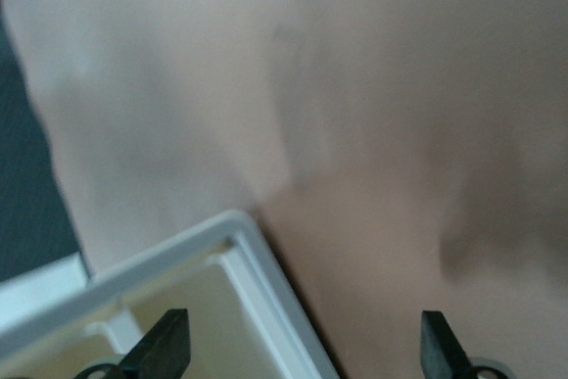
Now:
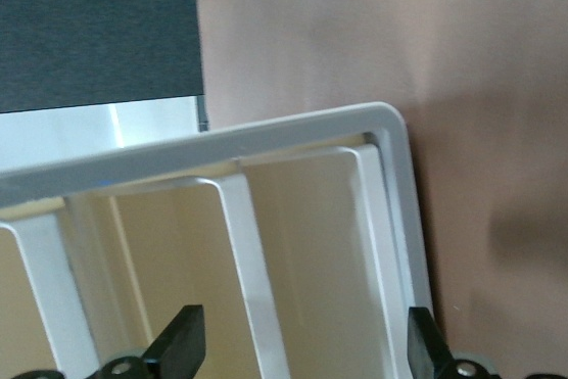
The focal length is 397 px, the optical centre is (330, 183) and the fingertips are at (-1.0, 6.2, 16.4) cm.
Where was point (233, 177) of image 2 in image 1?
[120, 314]
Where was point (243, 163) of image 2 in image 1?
[127, 299]
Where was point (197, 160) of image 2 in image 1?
[82, 310]
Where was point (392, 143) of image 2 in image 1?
[249, 239]
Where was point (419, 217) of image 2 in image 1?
[293, 291]
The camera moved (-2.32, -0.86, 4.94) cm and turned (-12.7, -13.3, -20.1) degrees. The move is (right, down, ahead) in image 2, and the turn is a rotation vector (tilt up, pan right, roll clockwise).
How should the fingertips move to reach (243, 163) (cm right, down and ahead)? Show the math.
In image 1: (127, 299)
Lens distortion: small, but the point shifts too little to triangulate reliably
Depth ≈ 16.4 cm
Right of the camera = (x - centre x) × depth / focal length = (243 - 330) × 16.4 / 397 = -3.6 cm
Down from the camera = (y - centre y) × depth / focal length = (163 - 183) × 16.4 / 397 = -0.8 cm
From the fingertips = (right, down, depth) - fingertips = (-3.6, -0.8, 16.4) - (-1.0, 6.2, 16.4) = (-2.6, -7.0, 0.0) cm
Is that point where the fingertips would close? no
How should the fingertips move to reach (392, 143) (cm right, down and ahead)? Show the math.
In image 1: (249, 239)
Lens distortion: small
With the camera's turn undone = (249, 239) rotated by (12.7, 13.3, 20.1) degrees = (342, 137)
Disparity in x = 342 - 392 = -50 px
Pixels from centre = 342 - 330 = 12 px
Depth = (focal length × move right - pixels from centre × move ahead) / disparity = (397 × (-2.32) - 12 × 4.94) / (-50) = (-921.04 - 59.28) / (-50) = -980.32 / (-50) = 19.6 cm
Right of the camera = (x - centre x) × depth / focal length = (392 - 330) × 19.6 / 397 = 3.1 cm
Down from the camera = (y - centre y) × depth / focal length = (143 - 183) × 19.6 / 397 = -2.0 cm
From the fingertips = (right, down, depth) - fingertips = (3.1, -2.0, 19.6) - (-1.0, 6.2, 16.4) = (4.1, -8.2, 3.2) cm
Is that point where the fingertips would close? no
